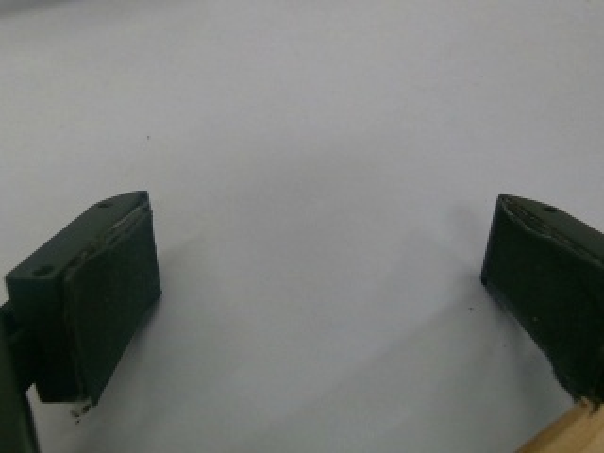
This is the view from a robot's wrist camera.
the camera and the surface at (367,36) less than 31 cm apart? yes
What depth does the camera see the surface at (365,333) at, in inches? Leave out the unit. 3.7
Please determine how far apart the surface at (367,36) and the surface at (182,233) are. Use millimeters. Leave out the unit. 111
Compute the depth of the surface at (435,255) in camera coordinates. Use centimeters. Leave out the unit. 10.7
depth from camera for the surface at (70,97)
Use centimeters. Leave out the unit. 13.6
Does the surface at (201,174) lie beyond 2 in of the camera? yes
